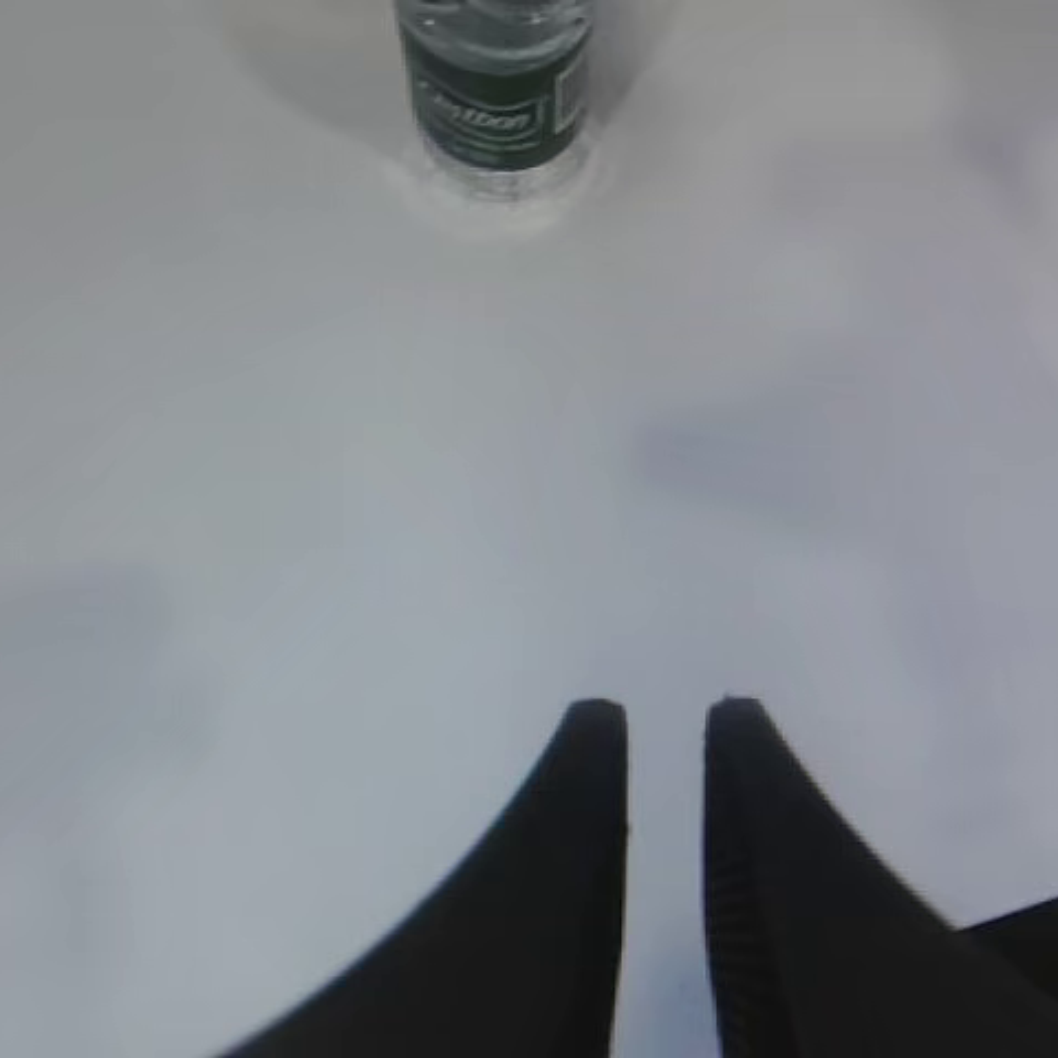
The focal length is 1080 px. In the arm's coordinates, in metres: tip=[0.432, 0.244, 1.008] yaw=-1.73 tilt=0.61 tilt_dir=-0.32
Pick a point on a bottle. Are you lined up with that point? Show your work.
Bottle: pixel (497, 67)
Going straight down, the gripper lands at: (572, 763)
Error right in the image ≈ -0.030 m
Error up in the image ≈ 0.193 m
Image right, in the arm's axes = (cos(yaw), sin(yaw)) = (cos(-1.73), sin(-1.73)) = (-0.159, -0.987)
Image up, in the arm's axes = (-sin(yaw), cos(yaw)) = (0.987, -0.159)
Move = error right × image right + error up × image up = -0.030 × (-0.159, -0.987) + 0.193 × (0.987, -0.159) = (0.195, -0.001) m
Target = tip + move = (0.432, 0.244) + (0.195, -0.001) = (0.627, 0.243) m
Distance to move = √(0.195² + (-0.001)²) = 0.195 m
Lined up (within 0.02 m)? 0.195 ≥ 0.02, so no
